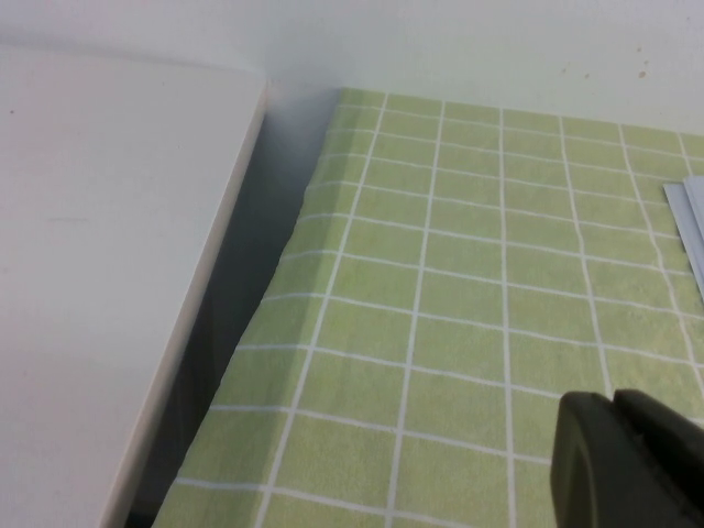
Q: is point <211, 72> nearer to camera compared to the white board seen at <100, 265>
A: no
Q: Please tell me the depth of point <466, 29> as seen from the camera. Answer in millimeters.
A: 552 mm
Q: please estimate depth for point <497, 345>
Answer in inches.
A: 13.6 in
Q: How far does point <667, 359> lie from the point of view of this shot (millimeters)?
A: 350 mm
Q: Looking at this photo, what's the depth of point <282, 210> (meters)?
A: 0.701 m
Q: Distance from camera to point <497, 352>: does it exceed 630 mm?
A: no
